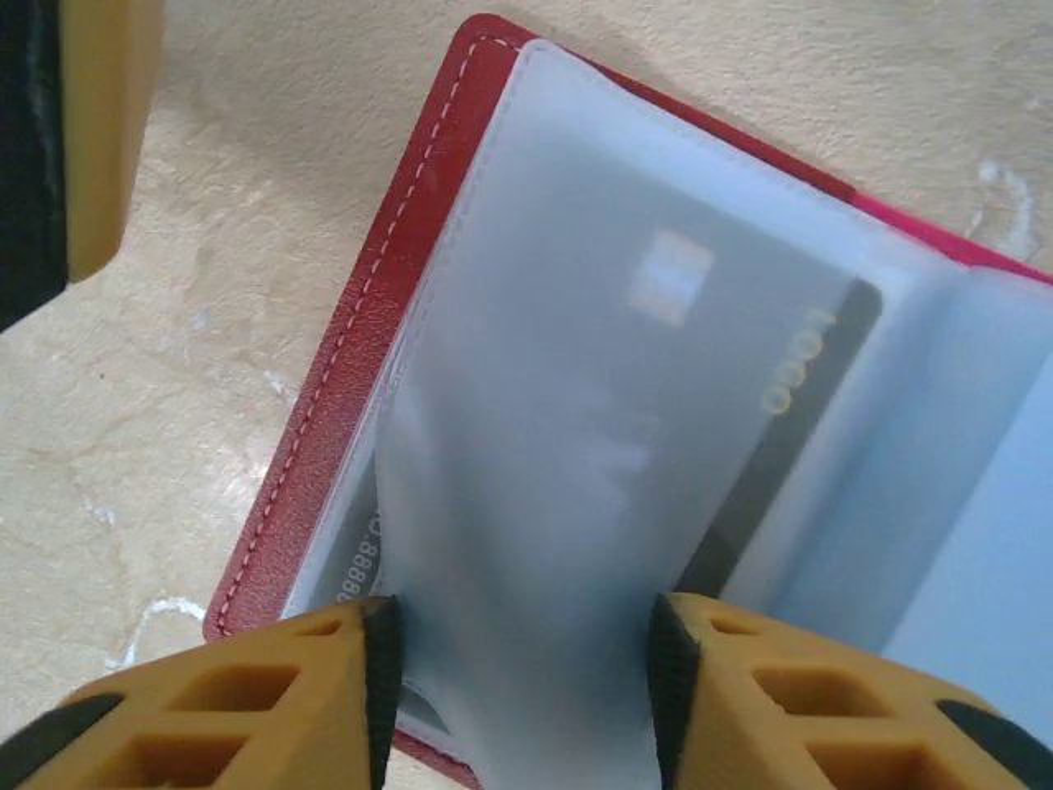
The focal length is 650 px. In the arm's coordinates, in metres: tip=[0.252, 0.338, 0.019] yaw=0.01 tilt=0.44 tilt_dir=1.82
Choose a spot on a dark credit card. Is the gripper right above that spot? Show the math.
Dark credit card: at (790, 445)
Going straight down, the gripper lands at: (527, 624)
Offset right in the picture: about 0.036 m
Offset up in the picture: about 0.027 m
Picture right, in the arm's axes = (cos(yaw), sin(yaw)) = (cos(0.01), sin(0.01)) = (1.000, 0.010)
Picture up, in the arm's axes = (-sin(yaw), cos(yaw)) = (-0.010, 1.000)
Move = offset right * picture right + offset up * picture up = 0.036 * (1.000, 0.010) + 0.027 * (-0.010, 1.000) = (0.036, 0.027) m
Target = tip + move = (0.252, 0.338) + (0.036, 0.027) = (0.288, 0.365) m
Length of the move = sqrt(0.036^2 + 0.027^2) = 0.045 m
Lined up (within 0.02 m)? 0.045 >= 0.02, so no
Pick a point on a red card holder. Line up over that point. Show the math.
Red card holder: at (354, 362)
Going straight down, the gripper lands at: (527, 624)
Offset right in the picture: about -0.028 m
Offset up in the picture: about 0.037 m
Picture right, in the arm's axes = (cos(yaw), sin(yaw)) = (cos(0.01), sin(0.01)) = (1.000, 0.010)
Picture up, in the arm's axes = (-sin(yaw), cos(yaw)) = (-0.010, 1.000)
Move = offset right * picture right + offset up * picture up = -0.028 * (1.000, 0.010) + 0.037 * (-0.010, 1.000) = (-0.028, 0.037) m
Target = tip + move = (0.252, 0.338) + (-0.028, 0.037) = (0.224, 0.375) m
Length of the move = sqrt((-0.028)^2 + 0.037^2) = 0.046 m
Lined up already (within 0.02 m)? 0.046 >= 0.02, so no
